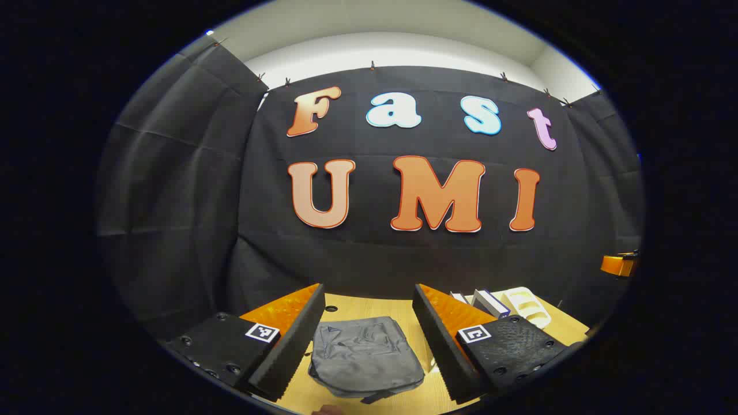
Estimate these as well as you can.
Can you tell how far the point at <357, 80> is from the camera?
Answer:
Roughly 0.724 meters
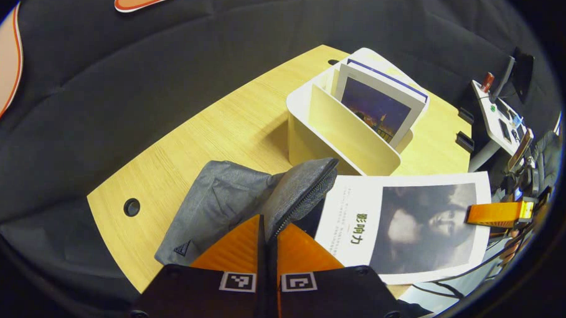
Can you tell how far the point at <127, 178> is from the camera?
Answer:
Roughly 0.428 meters
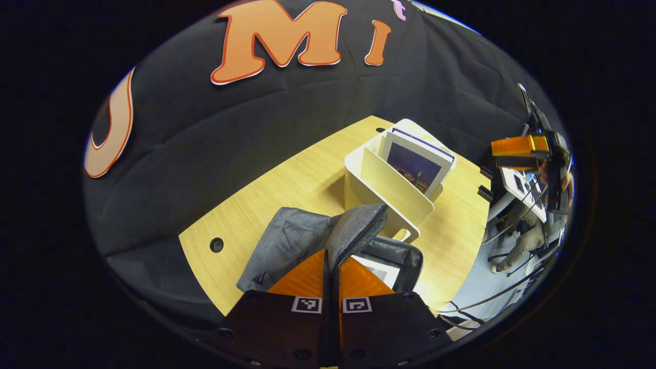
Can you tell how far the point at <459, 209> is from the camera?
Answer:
Roughly 0.450 meters
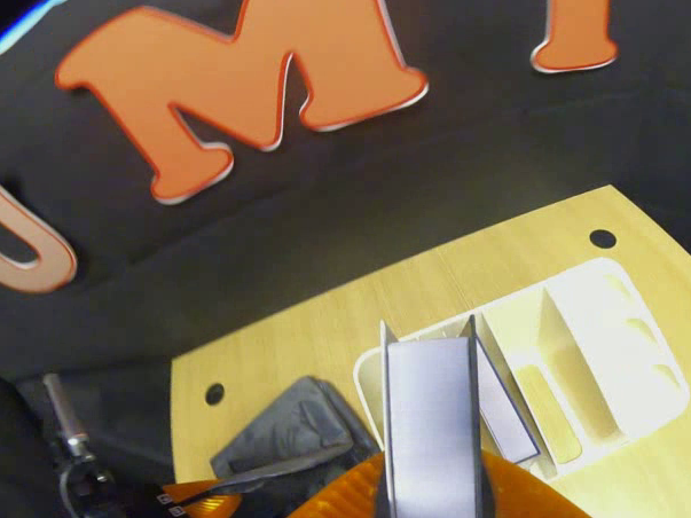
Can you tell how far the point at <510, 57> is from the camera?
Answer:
Roughly 0.431 meters
